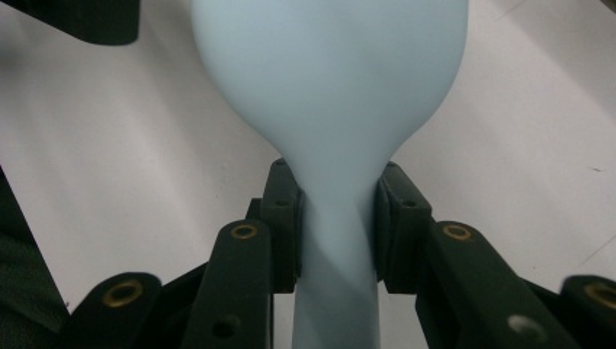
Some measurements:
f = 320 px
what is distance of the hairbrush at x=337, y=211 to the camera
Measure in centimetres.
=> Somewhere near 8.8 centimetres.
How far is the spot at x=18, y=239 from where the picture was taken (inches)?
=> Depth: 6.8 inches.
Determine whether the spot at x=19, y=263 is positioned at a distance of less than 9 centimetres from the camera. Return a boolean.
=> False
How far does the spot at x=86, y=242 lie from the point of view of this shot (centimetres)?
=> Maybe 15.7 centimetres.
